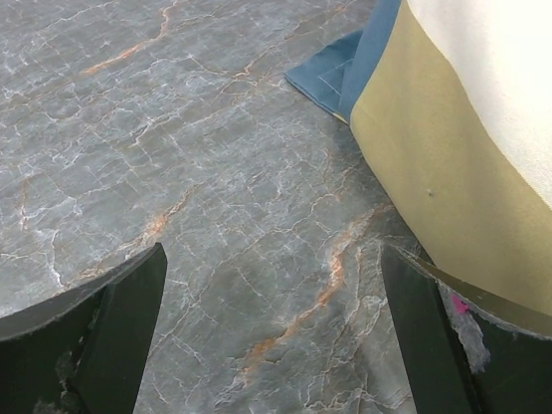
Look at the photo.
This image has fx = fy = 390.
Measured from the camera, pixel (x=382, y=63) is 8 in away.
Along the camera's viewing axis, pixel (x=397, y=85) is 8 in out.
From the lens, pixel (x=357, y=73) is about 9 in away.
As the crow flies, pixel (x=546, y=382) to pixel (x=382, y=63) is 7 in.
Pixel (x=381, y=296) is at a depth of 8 in.
The distance from pixel (x=88, y=94) to pixel (x=397, y=85) is 9 in.
Relative to the camera, pixel (x=88, y=94) sits at a depth of 12 in.
